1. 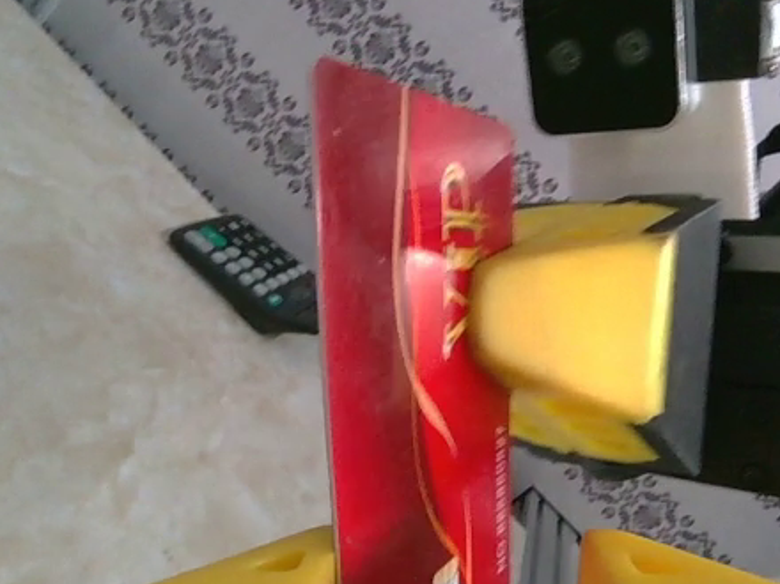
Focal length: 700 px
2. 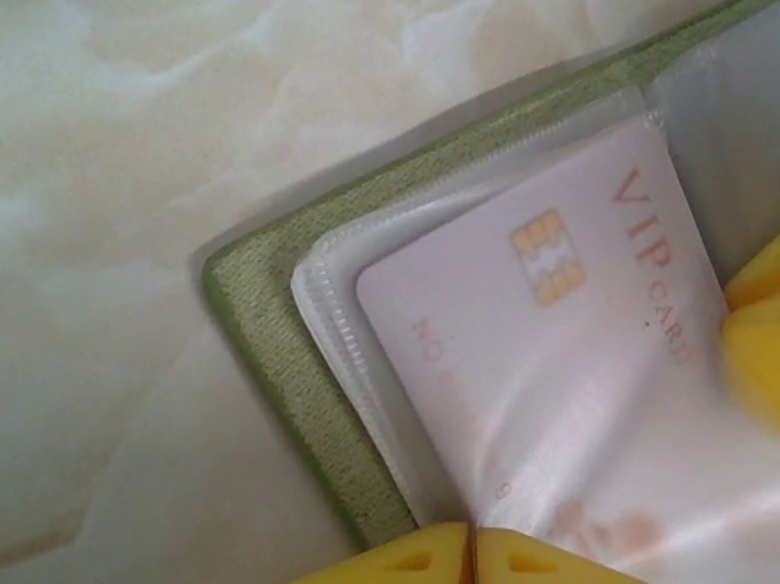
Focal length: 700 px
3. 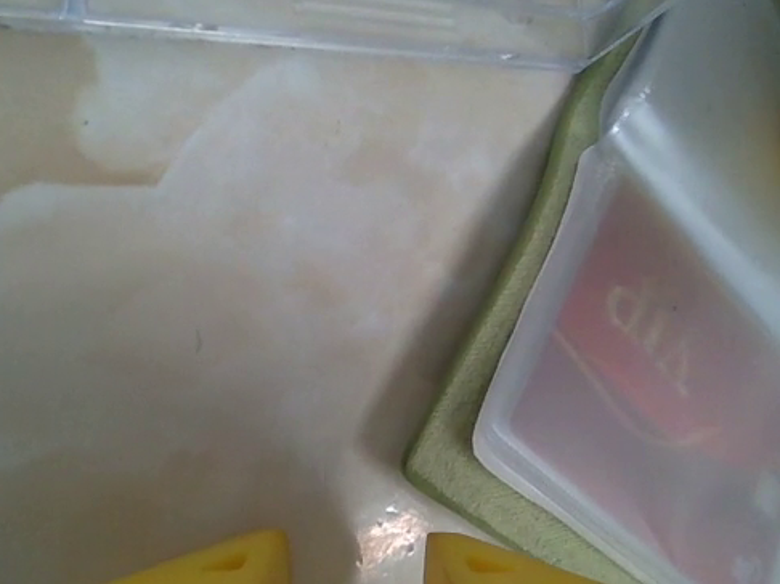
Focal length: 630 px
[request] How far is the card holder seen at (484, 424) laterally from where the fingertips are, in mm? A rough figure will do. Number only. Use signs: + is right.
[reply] 20
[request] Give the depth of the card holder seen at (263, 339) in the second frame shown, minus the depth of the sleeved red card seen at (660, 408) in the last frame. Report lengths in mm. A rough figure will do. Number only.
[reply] -35
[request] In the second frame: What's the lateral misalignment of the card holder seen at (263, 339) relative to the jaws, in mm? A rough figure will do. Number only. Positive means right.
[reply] -26
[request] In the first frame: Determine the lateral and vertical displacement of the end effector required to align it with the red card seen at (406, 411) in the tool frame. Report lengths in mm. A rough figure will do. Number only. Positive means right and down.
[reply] [-9, -18]
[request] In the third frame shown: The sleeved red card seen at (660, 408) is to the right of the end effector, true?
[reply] yes
